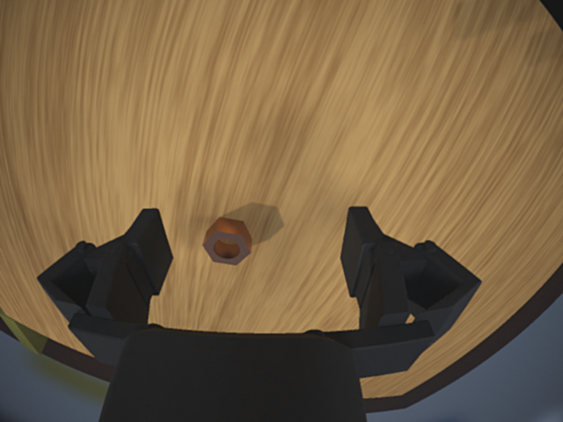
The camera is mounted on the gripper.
<question>What's the depth of the surface at (478,322) in this frame (cm)? Number only.</question>
<answer>40.6</answer>
<question>i need the depth for the surface at (303,179)
Give it in cm. Number only.</question>
<answer>22.5</answer>
<question>distance from camera to the nut seen at (226,250) (cm)? Number only.</question>
<answer>25.6</answer>
<question>How distant is the nut seen at (226,250) from the surface at (106,176) (cm)? Number only.</question>
<answer>13.5</answer>
